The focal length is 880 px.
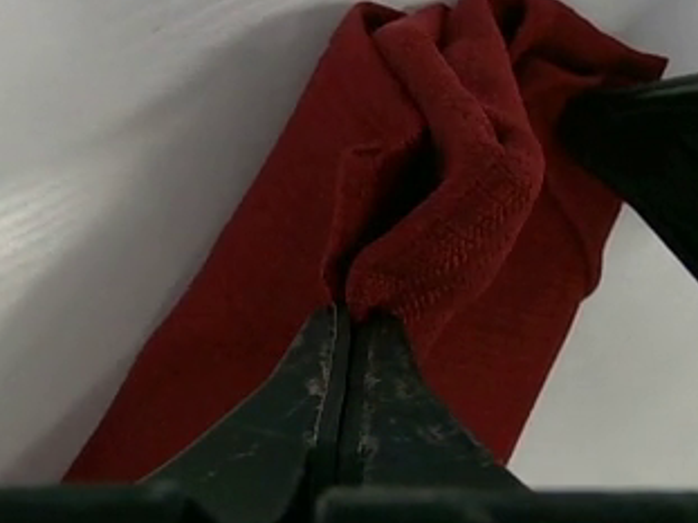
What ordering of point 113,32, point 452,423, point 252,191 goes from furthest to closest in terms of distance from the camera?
point 252,191 > point 113,32 > point 452,423

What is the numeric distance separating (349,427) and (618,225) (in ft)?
0.635

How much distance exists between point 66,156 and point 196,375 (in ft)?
0.183

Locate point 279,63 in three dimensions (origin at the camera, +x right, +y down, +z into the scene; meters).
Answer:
(-0.015, -0.044, 0.195)

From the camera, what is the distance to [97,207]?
0.190 metres

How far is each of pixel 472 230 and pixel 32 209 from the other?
9.8 cm

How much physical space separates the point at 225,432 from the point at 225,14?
0.117 metres

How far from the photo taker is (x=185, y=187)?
0.197 m

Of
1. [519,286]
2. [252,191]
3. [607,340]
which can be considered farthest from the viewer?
[607,340]

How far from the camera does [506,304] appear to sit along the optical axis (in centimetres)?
22.8

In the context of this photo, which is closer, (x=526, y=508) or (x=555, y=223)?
(x=526, y=508)

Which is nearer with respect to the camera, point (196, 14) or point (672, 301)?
point (196, 14)

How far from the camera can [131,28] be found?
178 mm

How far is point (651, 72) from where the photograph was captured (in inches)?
9.04

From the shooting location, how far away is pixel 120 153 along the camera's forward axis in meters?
0.188

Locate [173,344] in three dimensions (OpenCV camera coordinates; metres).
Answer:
(-0.040, 0.019, 0.204)

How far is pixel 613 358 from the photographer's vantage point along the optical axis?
0.290 meters

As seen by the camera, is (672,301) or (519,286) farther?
(672,301)

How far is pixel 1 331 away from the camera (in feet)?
0.630

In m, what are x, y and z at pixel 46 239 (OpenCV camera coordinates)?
(-0.064, -0.005, 0.188)

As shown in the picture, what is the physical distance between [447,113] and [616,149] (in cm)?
7.9

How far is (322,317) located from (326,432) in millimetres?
46

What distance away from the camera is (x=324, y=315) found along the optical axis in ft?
0.457
